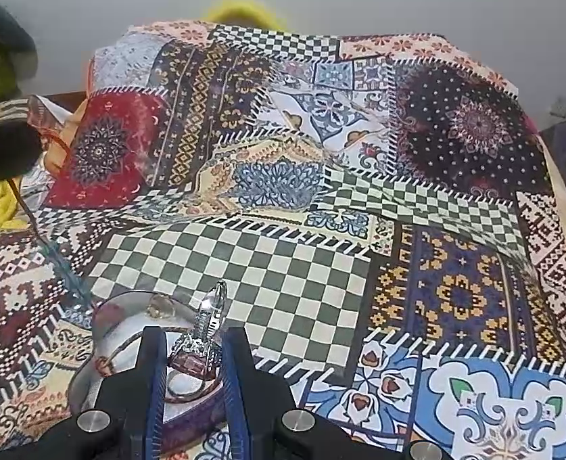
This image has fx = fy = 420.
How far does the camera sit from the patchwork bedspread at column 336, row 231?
roughly 32.8 cm
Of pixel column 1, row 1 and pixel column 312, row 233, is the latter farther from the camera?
no
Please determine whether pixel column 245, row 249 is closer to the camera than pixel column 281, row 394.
no
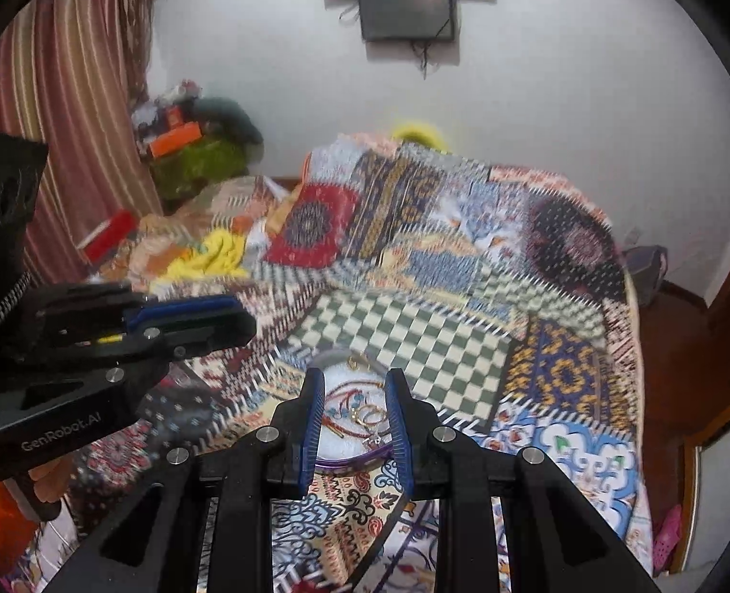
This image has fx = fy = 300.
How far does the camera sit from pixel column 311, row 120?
roughly 133.2 cm
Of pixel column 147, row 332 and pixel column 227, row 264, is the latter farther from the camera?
yes
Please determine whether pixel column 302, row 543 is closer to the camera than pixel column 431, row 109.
yes
